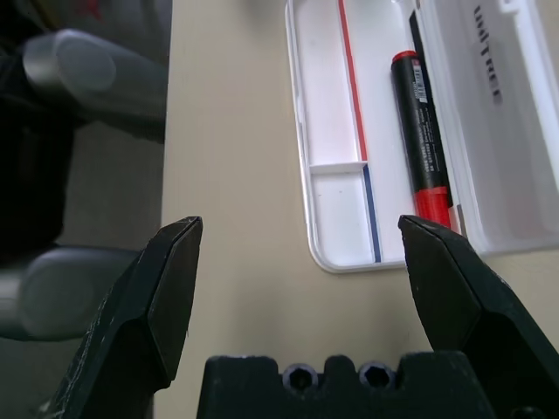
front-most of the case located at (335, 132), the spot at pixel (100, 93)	The case located at (335, 132)
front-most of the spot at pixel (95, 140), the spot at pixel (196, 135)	The spot at pixel (196, 135)
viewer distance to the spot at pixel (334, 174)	8.4 inches
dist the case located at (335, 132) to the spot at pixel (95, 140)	39.0 inches
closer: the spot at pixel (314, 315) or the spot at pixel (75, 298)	The spot at pixel (314, 315)
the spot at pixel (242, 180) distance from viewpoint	8.5 inches
